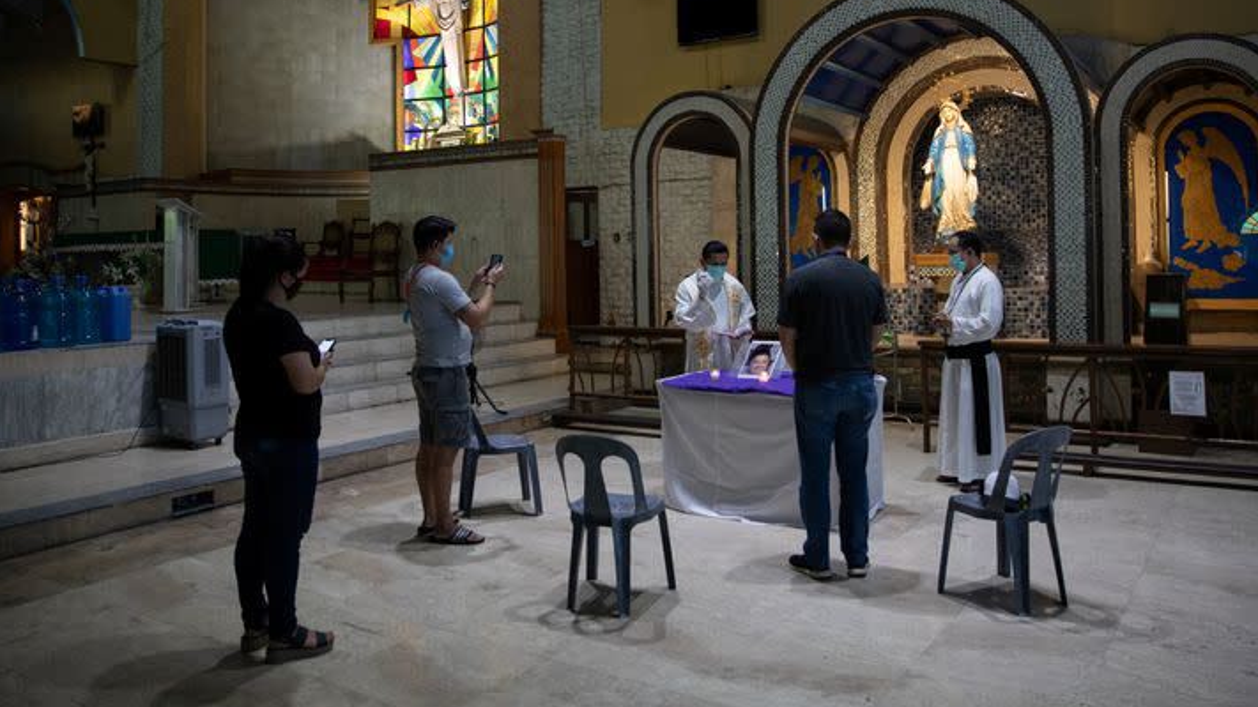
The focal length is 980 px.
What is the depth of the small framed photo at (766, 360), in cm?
613.3
